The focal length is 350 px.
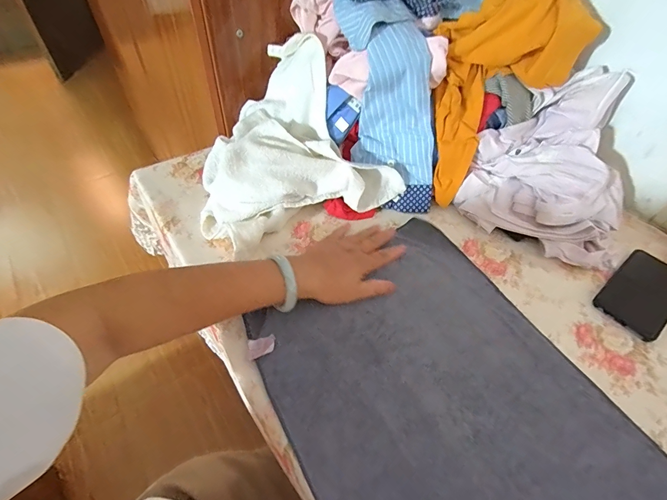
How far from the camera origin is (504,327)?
44.2cm

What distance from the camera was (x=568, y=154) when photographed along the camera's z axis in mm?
545

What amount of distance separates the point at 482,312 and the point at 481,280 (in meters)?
0.059

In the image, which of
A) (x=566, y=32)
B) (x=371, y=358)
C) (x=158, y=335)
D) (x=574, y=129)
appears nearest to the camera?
(x=158, y=335)

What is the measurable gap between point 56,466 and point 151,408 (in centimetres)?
24.6

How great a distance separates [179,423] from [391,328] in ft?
2.963

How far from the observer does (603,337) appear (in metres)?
0.448

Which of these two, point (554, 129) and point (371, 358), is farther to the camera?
point (554, 129)

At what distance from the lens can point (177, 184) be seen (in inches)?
23.37

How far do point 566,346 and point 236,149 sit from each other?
1.729ft

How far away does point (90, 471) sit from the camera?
93.8 cm

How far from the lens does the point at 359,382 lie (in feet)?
1.296

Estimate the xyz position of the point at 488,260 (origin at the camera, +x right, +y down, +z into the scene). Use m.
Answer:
(0.235, 0.015, 0.524)

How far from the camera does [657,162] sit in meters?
0.568

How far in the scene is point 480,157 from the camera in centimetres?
57.1

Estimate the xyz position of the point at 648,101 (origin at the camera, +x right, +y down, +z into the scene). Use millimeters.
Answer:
(500, -235, 549)

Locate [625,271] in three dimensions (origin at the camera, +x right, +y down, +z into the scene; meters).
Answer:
(0.428, 0.031, 0.507)

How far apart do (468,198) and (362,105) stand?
0.231 m

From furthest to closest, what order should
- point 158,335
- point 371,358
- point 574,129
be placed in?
1. point 574,129
2. point 371,358
3. point 158,335

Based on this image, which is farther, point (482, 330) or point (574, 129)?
point (574, 129)

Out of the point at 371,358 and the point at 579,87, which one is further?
the point at 579,87

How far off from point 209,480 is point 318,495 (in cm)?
22.4

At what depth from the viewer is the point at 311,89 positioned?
56.7 cm
